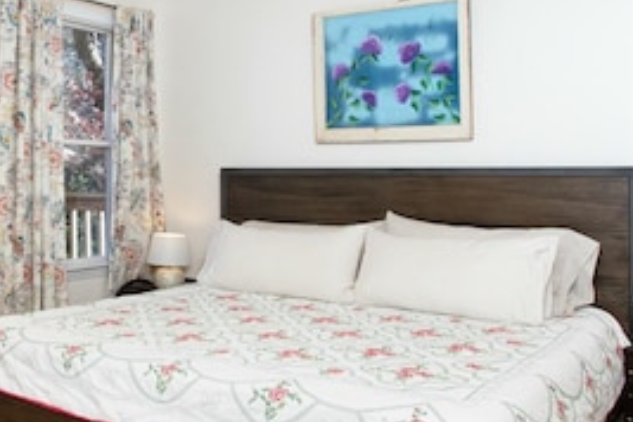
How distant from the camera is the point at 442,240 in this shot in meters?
3.88

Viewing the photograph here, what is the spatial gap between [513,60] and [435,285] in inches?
51.2

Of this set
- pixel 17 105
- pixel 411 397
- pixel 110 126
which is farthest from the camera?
pixel 110 126

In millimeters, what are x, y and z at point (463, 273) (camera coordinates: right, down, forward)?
(611, 271, 3683)

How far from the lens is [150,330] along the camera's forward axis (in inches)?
121

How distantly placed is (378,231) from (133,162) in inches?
65.2

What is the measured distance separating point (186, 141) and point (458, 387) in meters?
3.18

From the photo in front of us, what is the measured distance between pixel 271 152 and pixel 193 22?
1.06 meters

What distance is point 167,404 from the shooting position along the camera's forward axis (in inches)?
98.9

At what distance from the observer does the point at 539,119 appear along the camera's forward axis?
4.23 metres

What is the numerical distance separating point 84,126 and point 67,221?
61cm

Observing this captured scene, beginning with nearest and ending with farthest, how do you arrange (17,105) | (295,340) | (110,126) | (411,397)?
(411,397)
(295,340)
(17,105)
(110,126)

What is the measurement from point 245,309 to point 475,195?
135cm

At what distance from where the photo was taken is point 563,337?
3.29 m

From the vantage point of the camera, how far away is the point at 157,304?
12.2 feet

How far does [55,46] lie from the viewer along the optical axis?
14.0 ft

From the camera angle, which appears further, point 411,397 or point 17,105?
point 17,105

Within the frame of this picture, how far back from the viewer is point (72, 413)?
8.81 ft

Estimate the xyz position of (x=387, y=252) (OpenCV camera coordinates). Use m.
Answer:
(0.31, 0.20, 3.93)

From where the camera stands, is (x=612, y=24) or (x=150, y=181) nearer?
(x=612, y=24)

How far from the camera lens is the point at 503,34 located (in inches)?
169

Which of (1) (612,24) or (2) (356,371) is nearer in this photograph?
(2) (356,371)

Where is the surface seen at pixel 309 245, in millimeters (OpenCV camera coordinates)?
(-52, 174, 4139)
